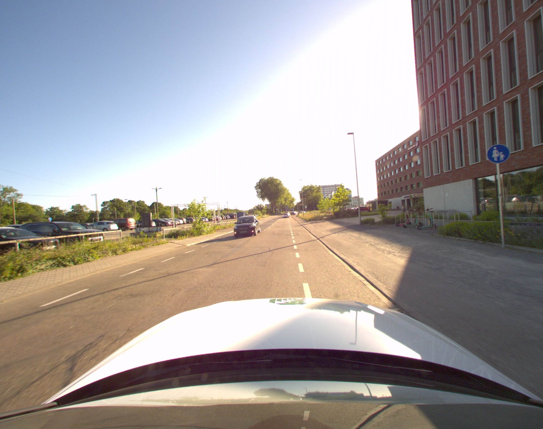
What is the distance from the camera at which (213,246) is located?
11398 mm

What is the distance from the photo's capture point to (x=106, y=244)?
1134 centimetres

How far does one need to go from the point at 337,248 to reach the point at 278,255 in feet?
8.89

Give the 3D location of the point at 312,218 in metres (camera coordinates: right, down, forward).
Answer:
(7.06, 0.67, 37.45)

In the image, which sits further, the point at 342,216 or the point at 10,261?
the point at 342,216

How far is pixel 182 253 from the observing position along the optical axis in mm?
9886

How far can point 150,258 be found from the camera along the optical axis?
935 centimetres

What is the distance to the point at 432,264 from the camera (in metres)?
5.39

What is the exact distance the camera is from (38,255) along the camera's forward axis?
8.28 metres

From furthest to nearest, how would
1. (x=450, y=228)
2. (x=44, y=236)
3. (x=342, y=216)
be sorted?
(x=342, y=216), (x=44, y=236), (x=450, y=228)

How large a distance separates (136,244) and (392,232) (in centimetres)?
1392

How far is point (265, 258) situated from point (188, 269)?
2411mm

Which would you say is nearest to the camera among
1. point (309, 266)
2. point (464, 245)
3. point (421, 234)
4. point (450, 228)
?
point (309, 266)

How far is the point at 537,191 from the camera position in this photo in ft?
56.5

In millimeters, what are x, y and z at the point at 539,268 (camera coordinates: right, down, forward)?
(5582, 1116, 4295)

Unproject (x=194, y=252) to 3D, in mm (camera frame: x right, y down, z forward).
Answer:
(-3275, 1622, 9767)

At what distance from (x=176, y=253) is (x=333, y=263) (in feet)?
22.5

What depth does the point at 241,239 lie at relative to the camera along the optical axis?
1380 centimetres

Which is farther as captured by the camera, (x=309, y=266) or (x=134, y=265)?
(x=134, y=265)

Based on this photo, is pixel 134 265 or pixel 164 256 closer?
pixel 134 265

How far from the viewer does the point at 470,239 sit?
7.86 metres

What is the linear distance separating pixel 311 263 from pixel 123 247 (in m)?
10.0

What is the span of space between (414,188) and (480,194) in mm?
51493
